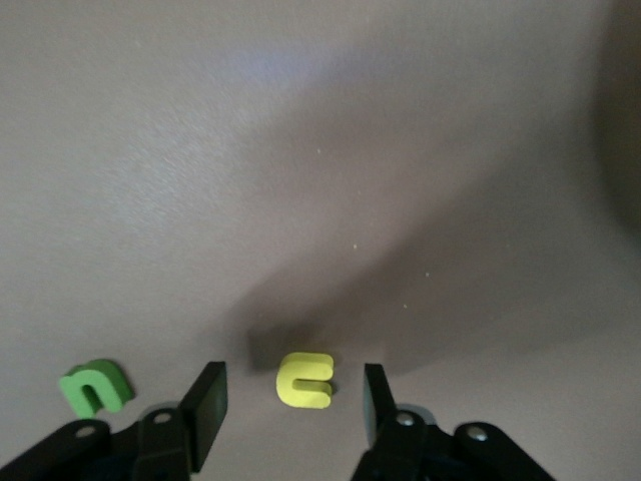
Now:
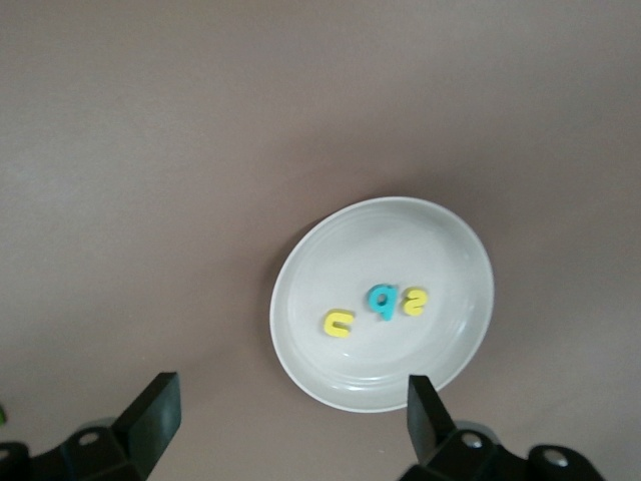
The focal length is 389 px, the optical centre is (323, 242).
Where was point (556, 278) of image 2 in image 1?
out of view
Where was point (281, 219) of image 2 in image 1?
out of view
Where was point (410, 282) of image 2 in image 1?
out of view
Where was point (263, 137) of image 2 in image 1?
out of view
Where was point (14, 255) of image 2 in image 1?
[81, 46]
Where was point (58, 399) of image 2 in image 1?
[207, 347]
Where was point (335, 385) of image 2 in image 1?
out of view
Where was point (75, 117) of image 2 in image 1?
out of view
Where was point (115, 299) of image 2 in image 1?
[283, 115]
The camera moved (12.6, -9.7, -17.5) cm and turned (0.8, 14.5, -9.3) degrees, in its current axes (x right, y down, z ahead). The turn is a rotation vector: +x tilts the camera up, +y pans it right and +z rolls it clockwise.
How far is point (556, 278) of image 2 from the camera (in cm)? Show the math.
Match in image 1: out of view, so can't triangulate
Depth ~ 38.3 cm
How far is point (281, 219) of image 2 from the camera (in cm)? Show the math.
Match in image 1: out of view, so can't triangulate
Depth ~ 32.2 cm
